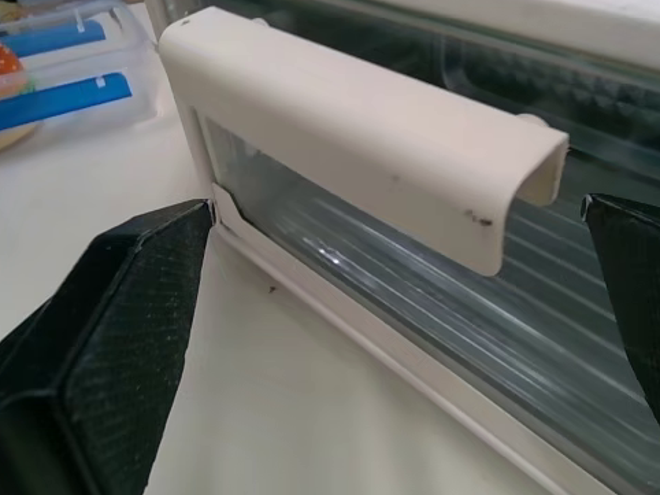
Should the handle be moved right or left so that it lands in the horizontal middle of the photo?
Answer: left
Is the width of the handle greater than 1.8 centimetres? Answer yes or no.
Answer: Yes.
